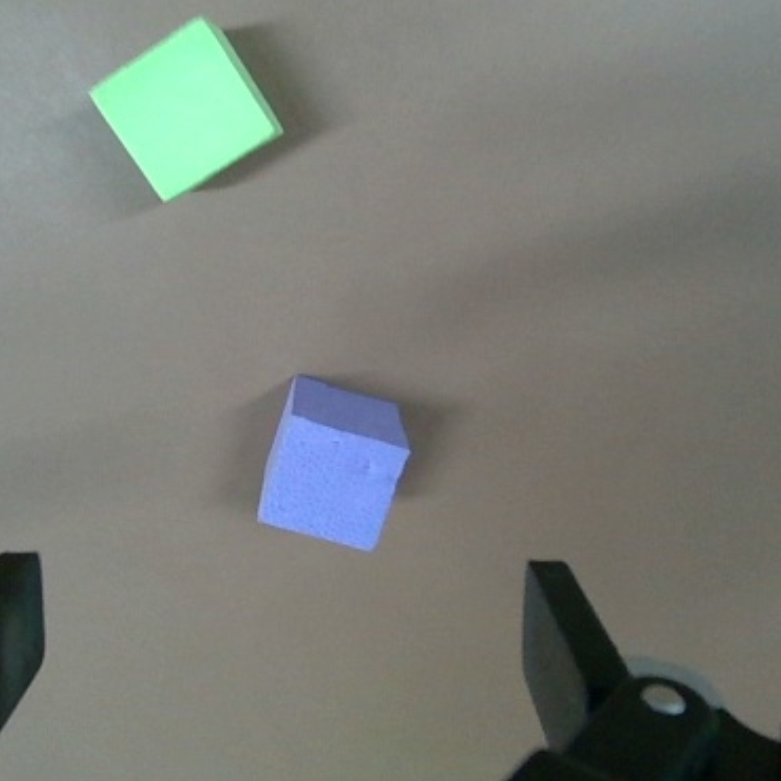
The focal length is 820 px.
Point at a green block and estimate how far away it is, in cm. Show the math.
Position in the image: (186, 108)
Edges: (128, 150), (245, 71)
Apparent span = sqrt((245 - 128)**2 + (150 - 71)**2) = 141 px
Physical span ~ 6.3 cm
Depth = focal length * physical span / apparent span = 820 * 6.3 / 141 = 36.6 cm
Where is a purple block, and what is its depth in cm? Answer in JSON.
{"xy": [340, 446], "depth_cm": 39.6}
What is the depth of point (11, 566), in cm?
14.2
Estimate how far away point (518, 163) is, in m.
0.427
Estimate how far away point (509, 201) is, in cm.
43.2
